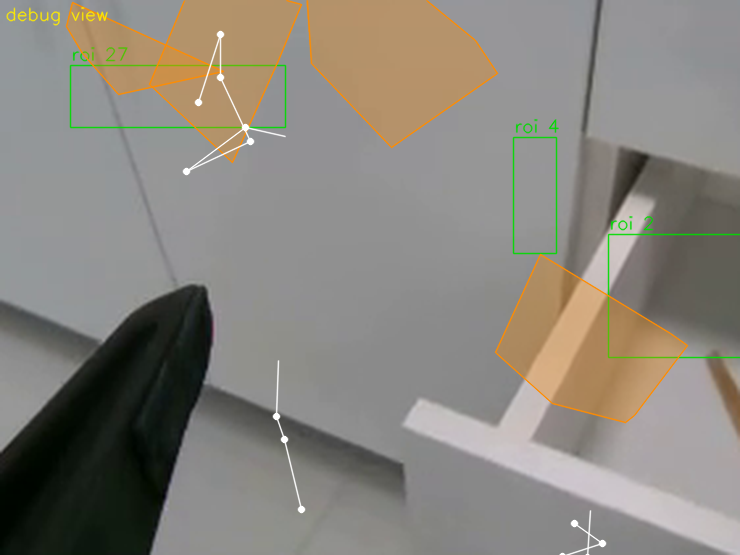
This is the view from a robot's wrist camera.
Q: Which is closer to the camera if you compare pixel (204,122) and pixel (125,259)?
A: pixel (204,122)
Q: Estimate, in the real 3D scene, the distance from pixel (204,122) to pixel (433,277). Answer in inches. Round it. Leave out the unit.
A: 8
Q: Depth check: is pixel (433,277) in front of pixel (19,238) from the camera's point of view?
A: yes
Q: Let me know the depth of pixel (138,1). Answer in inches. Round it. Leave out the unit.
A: 25
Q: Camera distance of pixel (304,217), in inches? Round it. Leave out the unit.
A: 27
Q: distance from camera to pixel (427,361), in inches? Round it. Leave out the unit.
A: 28
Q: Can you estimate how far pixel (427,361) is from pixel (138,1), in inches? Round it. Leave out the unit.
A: 13
